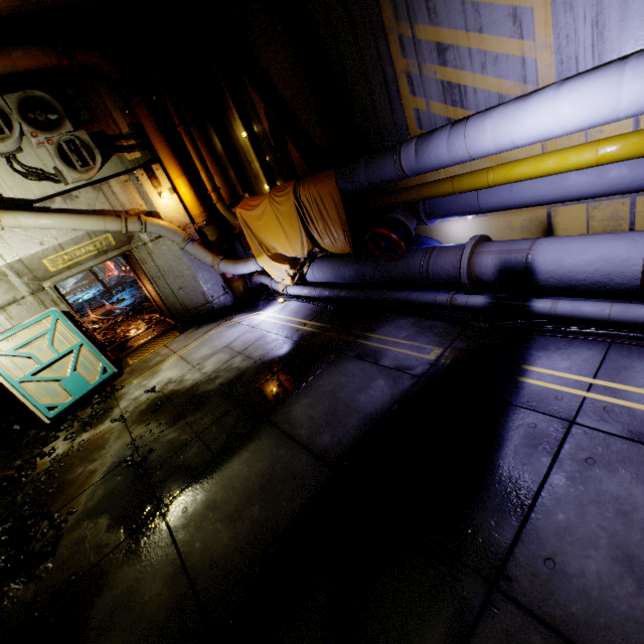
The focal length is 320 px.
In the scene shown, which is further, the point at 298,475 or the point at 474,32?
the point at 474,32

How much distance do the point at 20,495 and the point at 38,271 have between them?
4785 millimetres

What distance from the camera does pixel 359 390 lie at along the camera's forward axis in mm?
4105

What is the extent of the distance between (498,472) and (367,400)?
158cm

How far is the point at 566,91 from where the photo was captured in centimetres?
298

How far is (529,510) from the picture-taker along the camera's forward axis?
7.59 ft

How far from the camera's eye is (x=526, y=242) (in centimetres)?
416

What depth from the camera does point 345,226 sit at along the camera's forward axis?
587 cm

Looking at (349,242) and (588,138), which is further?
(349,242)

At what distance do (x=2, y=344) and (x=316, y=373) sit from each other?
652 cm

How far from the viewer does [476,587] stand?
205 centimetres

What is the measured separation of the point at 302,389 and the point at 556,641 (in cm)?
333

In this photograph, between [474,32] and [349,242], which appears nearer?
[474,32]

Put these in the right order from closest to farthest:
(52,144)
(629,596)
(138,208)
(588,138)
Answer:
(629,596) < (588,138) < (52,144) < (138,208)

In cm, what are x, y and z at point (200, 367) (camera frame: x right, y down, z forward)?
(-246, 93, 654)

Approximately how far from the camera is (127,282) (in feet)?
77.5

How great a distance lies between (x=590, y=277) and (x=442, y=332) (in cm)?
172

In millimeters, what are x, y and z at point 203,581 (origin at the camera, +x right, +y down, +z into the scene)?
(-1008, 2210, 2746)

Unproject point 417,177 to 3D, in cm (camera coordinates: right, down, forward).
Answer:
(170, -259, 577)

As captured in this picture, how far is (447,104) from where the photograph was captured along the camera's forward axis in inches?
189

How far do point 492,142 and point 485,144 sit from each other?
0.25 ft

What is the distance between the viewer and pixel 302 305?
7.42m

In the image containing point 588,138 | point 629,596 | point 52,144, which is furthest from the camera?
point 52,144
